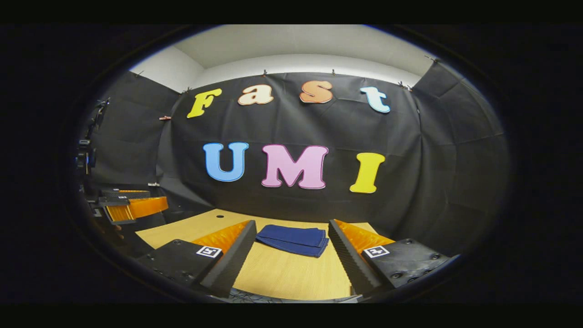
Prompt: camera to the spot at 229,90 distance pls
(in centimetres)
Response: The spot at 229,90 sits about 71.0 cm away.

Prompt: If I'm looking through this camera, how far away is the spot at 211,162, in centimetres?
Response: The depth is 81.3 cm.

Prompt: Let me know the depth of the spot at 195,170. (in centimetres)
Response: Roughly 84.2 cm.

